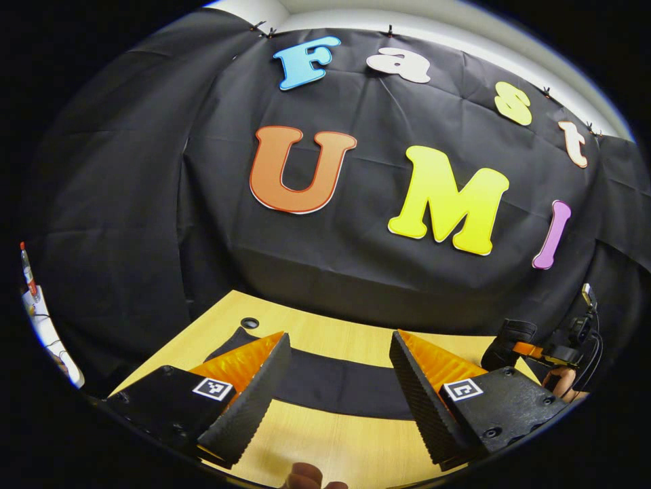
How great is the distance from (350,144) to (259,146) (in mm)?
291

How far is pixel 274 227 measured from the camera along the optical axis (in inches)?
25.50

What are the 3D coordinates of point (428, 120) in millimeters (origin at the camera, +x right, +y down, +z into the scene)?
(302, -435, 508)

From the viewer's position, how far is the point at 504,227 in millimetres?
524

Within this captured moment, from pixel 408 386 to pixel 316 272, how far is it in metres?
0.569

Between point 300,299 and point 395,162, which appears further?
point 300,299

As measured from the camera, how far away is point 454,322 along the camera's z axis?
0.618 metres

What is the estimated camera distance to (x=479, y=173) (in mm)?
501

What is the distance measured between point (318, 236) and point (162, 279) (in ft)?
2.096

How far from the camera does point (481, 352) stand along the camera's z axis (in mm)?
517

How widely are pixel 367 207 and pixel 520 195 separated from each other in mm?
543

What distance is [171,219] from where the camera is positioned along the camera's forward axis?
66.2cm

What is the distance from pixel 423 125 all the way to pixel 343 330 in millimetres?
751

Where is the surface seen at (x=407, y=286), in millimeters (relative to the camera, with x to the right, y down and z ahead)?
(245, 145, 605)

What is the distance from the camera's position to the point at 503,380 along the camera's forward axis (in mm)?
48

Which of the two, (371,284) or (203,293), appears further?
(203,293)

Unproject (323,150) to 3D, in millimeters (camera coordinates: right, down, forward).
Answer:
(-10, -310, 579)

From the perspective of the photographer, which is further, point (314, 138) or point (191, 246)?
point (191, 246)

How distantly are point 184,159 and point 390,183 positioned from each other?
0.740m

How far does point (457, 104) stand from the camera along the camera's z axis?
47.5 cm

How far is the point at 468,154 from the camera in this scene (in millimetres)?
504
